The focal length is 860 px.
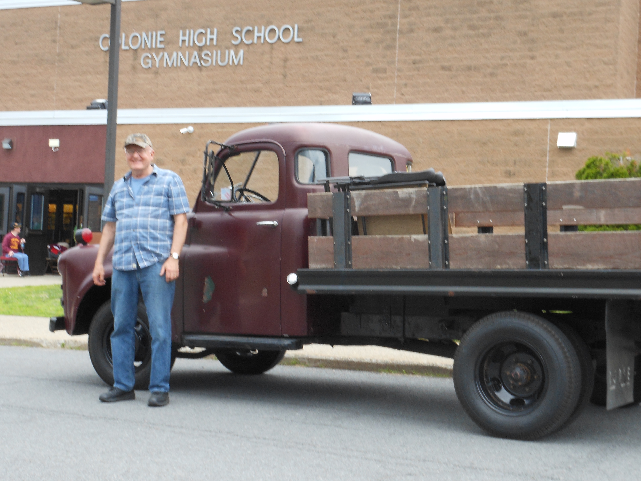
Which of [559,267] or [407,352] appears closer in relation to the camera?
[559,267]

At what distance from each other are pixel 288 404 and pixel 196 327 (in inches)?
37.5

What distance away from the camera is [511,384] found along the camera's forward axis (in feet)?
18.3

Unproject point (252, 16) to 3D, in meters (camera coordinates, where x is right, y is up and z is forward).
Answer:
(-1.64, 5.40, 20.72)

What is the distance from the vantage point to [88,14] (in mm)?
22649

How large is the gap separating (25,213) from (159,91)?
4.97 metres

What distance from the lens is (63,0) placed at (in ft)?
74.6

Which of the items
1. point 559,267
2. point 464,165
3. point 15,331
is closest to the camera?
point 559,267

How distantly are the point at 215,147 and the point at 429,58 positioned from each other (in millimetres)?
5129

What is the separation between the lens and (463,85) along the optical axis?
1872 cm

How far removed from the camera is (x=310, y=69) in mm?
20055

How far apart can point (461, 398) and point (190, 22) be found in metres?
17.4

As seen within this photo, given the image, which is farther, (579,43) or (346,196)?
(579,43)

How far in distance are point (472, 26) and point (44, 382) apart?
13.7 meters

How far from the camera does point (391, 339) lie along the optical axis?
654 cm

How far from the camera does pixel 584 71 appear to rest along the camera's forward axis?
58.0 ft

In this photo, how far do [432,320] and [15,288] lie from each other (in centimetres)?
1277

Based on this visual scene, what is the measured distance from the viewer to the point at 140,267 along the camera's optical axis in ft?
21.5

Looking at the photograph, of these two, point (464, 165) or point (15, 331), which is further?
point (464, 165)

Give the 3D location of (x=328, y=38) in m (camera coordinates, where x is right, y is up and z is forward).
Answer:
(0.19, 4.66, 19.90)

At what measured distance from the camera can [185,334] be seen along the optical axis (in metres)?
6.94

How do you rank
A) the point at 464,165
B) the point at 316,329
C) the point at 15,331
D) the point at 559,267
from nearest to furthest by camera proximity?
the point at 559,267 < the point at 316,329 < the point at 15,331 < the point at 464,165

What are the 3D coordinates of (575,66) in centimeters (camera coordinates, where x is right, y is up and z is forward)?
(528, 361, 1777)
